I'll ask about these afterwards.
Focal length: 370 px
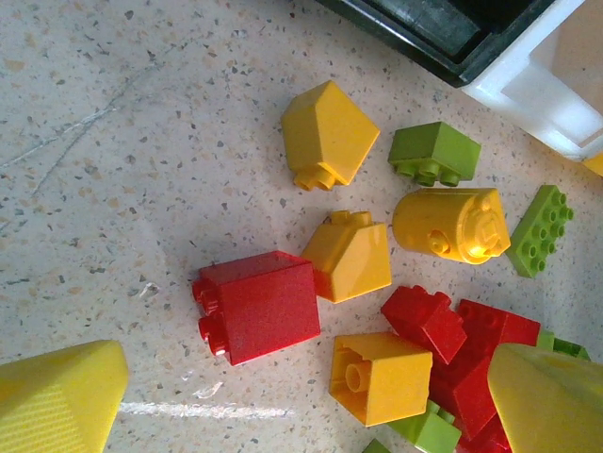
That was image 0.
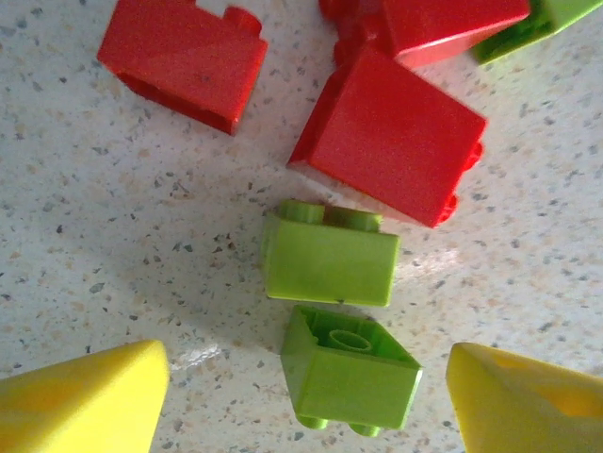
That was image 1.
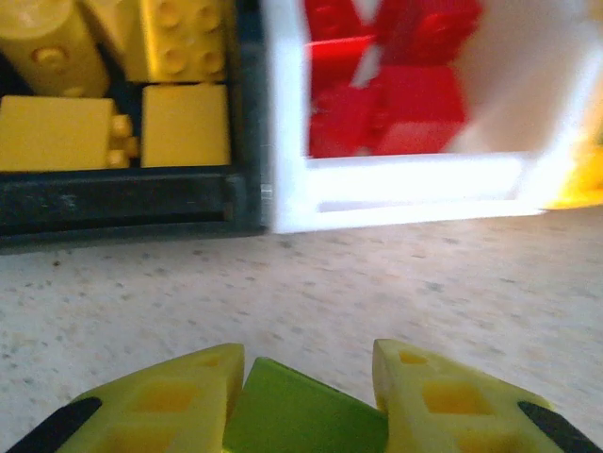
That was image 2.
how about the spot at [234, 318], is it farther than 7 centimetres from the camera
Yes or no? yes
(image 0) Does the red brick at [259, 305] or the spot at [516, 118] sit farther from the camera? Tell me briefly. The spot at [516, 118], it's more distant.
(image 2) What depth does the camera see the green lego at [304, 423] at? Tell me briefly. 8 centimetres or so.
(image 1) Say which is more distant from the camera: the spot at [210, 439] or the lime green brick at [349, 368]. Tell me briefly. The spot at [210, 439] is farther.
